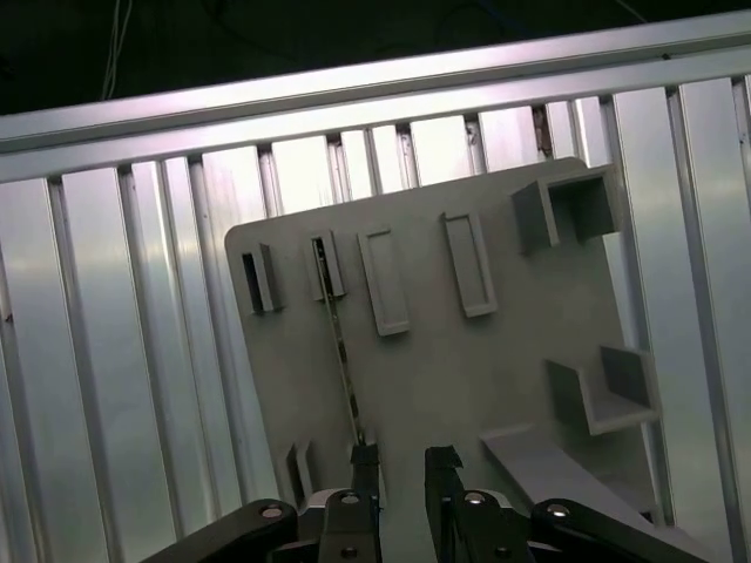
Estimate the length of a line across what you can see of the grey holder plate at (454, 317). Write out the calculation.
Real size ≈ 20.5 cm
Edge pixels: (262, 407), (621, 334)
Size in pixels = √((621 − 262)² + (407 − 334)²) = 366 px
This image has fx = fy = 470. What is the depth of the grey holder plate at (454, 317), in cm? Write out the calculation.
Distance from the camera = focal length × real size ÷ size in pixels = 470 × 20.5 ÷ 366 = 26.3 cm
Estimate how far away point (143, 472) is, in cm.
26.3
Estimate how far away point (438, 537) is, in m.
0.124
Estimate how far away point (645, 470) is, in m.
0.260
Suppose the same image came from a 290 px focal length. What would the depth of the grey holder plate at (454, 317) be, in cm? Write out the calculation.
Distance from the camera = focal length × real size ÷ size in pixels = 290 × 20.5 ÷ 366 = 16.2 cm
